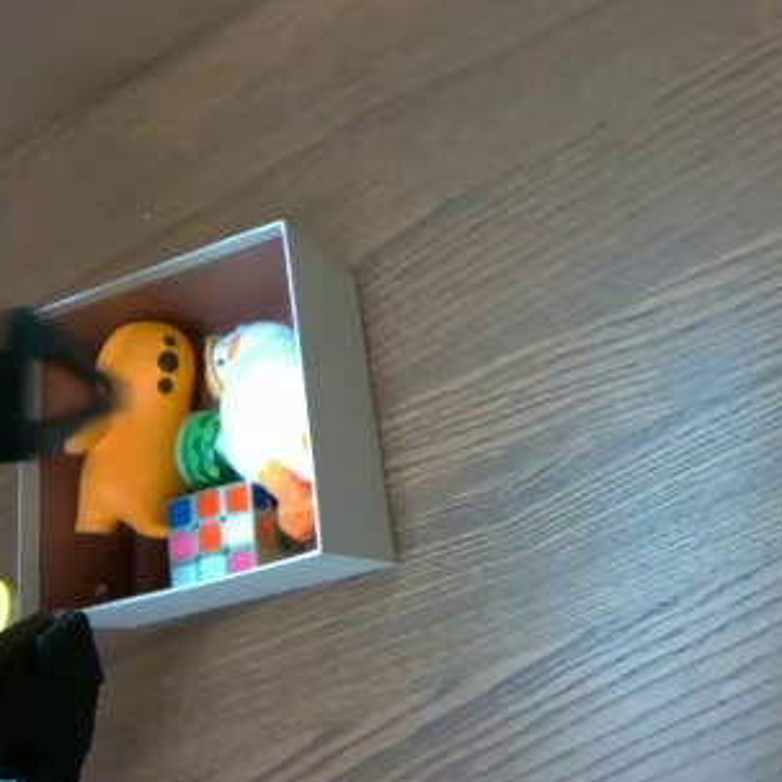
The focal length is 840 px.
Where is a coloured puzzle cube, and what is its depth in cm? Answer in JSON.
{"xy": [220, 520], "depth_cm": 47.3}
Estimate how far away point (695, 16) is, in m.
0.533
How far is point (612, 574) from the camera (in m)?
0.450
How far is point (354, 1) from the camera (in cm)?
63.7
